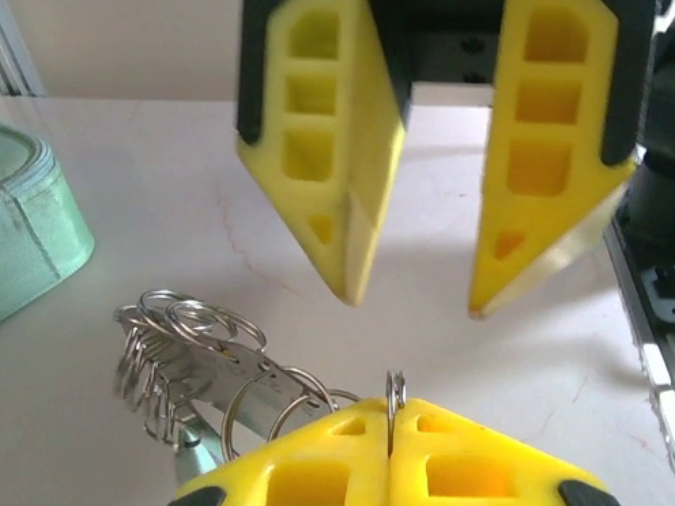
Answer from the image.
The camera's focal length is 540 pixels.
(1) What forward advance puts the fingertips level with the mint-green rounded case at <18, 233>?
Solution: 9.6 inches.
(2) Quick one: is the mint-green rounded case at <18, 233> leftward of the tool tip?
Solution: Yes.
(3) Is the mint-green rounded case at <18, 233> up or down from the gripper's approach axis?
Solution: Down.
